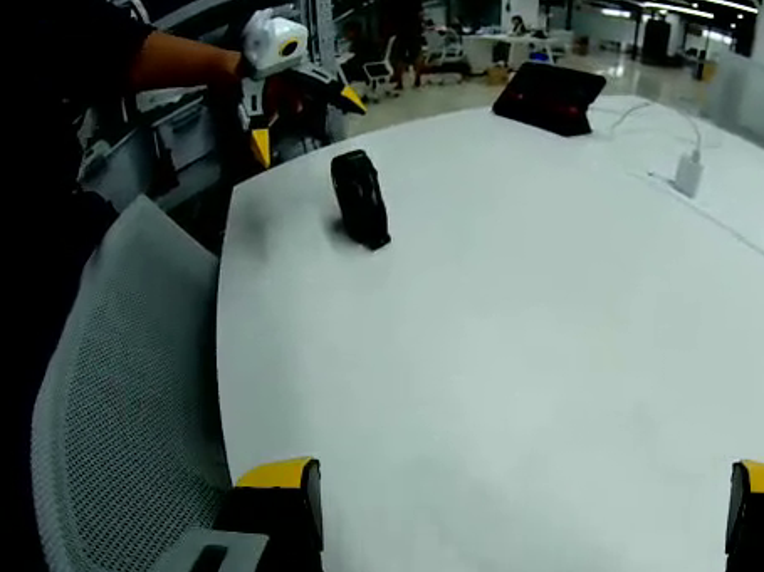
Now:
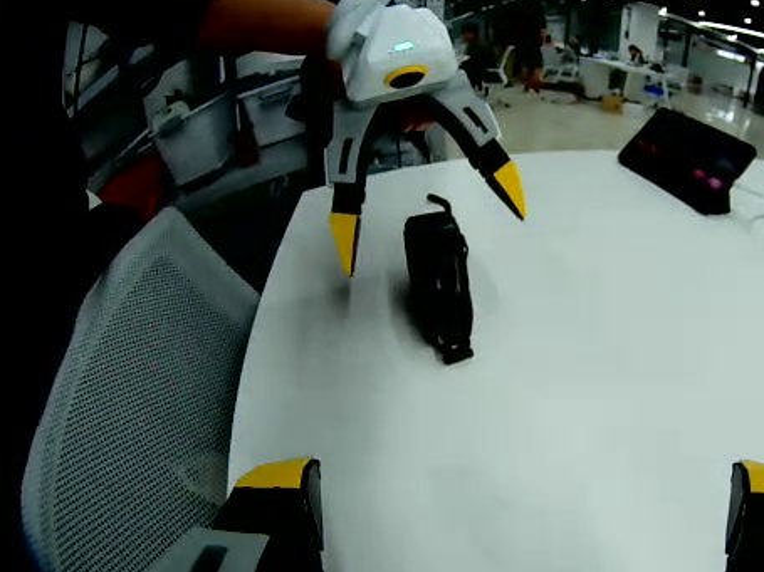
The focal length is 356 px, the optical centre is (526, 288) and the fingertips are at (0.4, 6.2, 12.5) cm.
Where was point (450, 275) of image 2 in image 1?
[368, 186]
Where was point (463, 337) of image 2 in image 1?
[382, 232]
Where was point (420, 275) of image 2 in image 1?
[347, 195]
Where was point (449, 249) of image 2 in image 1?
[364, 169]
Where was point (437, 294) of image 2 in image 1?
[360, 202]
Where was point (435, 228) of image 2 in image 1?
[353, 158]
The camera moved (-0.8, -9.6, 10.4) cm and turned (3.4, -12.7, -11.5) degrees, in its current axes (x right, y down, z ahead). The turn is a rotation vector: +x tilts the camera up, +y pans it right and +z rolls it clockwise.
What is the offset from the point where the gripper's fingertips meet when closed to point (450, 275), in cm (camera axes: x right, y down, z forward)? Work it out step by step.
Match in image 1: (368, 186)
Lens distortion: too large to triangulate
Depth ≈ 26.1 cm
Right of the camera = (x - centre x) * depth / focal length = (450 - 526) * 26.1 / 356 = -5.6 cm
Down from the camera = (y - centre y) * depth / focal length = (275 - 288) * 26.1 / 356 = -1.0 cm
From the fingertips = (right, down, depth) - fingertips = (-5.6, -1.0, 26.1) - (0.4, 6.2, 12.5) = (-6.0, -7.2, 13.6) cm
Between the fingers? no
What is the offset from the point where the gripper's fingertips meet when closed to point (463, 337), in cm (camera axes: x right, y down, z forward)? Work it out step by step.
Match in image 1: (382, 232)
Lens distortion: too large to triangulate
Depth ≈ 26.7 cm
Right of the camera = (x - centre x) * depth / focal length = (463 - 526) * 26.7 / 356 = -4.7 cm
Down from the camera = (y - centre y) * depth / focal length = (337 - 288) * 26.7 / 356 = 3.7 cm
From the fingertips = (right, down, depth) - fingertips = (-4.7, 3.7, 26.7) - (0.4, 6.2, 12.5) = (-5.1, -2.5, 14.2) cm
Between the fingers? no
